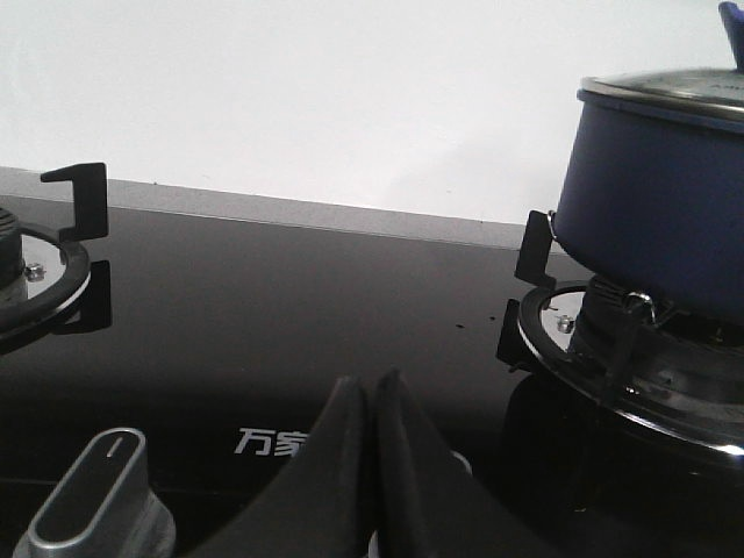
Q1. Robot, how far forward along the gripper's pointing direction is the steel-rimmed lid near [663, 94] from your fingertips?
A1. ~15.9cm.

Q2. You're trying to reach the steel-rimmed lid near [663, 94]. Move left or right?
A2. Right.

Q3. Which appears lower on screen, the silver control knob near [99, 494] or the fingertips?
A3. The silver control knob near [99, 494].

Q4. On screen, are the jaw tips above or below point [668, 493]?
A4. Above.

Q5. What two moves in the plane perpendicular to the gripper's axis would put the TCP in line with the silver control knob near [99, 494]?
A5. 7.2cm to the left, 4.3cm down.

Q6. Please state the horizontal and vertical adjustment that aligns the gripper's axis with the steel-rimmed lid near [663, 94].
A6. 12.8cm to the right, 4.9cm up.

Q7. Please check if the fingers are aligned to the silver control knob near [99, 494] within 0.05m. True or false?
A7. False.

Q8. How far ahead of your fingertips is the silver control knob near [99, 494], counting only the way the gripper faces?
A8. ~2.7cm.

